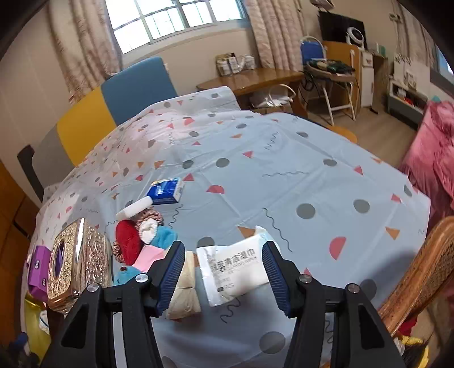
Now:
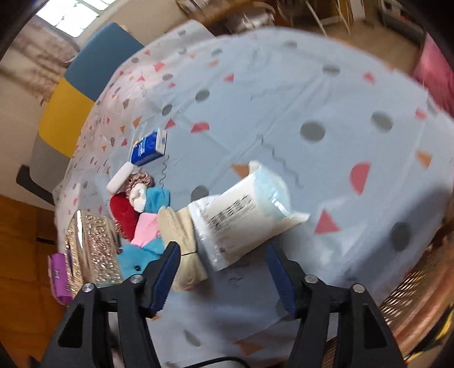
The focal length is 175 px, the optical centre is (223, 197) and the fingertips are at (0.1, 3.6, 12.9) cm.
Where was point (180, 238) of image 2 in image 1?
[184, 274]
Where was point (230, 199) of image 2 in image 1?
[236, 250]
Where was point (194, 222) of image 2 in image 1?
[199, 263]
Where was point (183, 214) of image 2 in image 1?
[188, 255]
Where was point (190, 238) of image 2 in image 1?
[192, 276]
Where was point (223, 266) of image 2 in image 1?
[218, 303]
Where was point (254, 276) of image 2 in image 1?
[243, 315]
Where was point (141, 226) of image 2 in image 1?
[145, 255]
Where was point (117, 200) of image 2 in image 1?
[125, 225]
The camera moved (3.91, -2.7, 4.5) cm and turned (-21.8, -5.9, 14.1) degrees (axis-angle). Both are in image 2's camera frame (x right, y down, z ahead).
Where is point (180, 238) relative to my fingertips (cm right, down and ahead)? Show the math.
Same point in image 1: (184, 274)
Lens distortion: small
Corrected for the turn = (184, 274) rotated by (21.8, 5.9, -14.1) degrees = (215, 207)
Shift in x = 215 − 180 = 35 px
Pixels from centre = 215 − 223 = -8 px
Depth = (focal length × move right − pixels from centre × move ahead) ÷ shift = (175 × 3.91 − (-8) × 4.5) ÷ 35 = (684.25 − (-36)) ÷ 35 = 720.25 ÷ 35 = 20.6 cm
Right of the camera ≈ -5.2 cm
Down from the camera ≈ 5.0 cm
Offset = (right, down, depth) − fingertips = (-5.2, 5.0, 20.6) − (0.1, 3.6, 12.9) = (-5.3, 1.4, 7.7) cm
Between the fingers? no
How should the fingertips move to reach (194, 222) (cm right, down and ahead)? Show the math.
Same point in image 1: (199, 263)
Lens distortion: small
Corrected for the turn = (199, 263) rotated by (21.8, 5.9, -14.1) degrees = (226, 195)
Shift in x = 226 − 194 = 32 px
Pixels from centre = 226 − 223 = 3 px
Depth = (focal length × move right − pixels from centre × move ahead) ÷ shift = (175 × 3.91 − 3 × 4.5) ÷ 32 = (684.25 − 13.5) ÷ 32 = 670.75 ÷ 32 = 21.0 cm
Right of the camera = (x − centre x) × depth ÷ focal length = (194 − 223) × 21.0 ÷ 175 = -3.5 cm
Down from the camera = (y − centre y) × depth ÷ focal length = (222 − 197) × 21.0 ÷ 175 = 3.0 cm
Offset = (right, down, depth) − fingertips = (-3.5, 3.0, 21.0) − (0.1, 3.6, 12.9) = (-3.6, -0.6, 8.1) cm
Between the fingers? no
